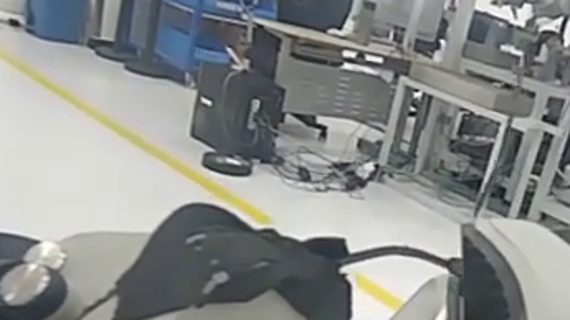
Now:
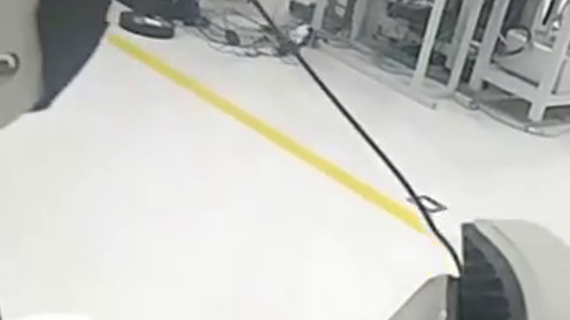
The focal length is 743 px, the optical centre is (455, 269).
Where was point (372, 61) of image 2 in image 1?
[434, 195]
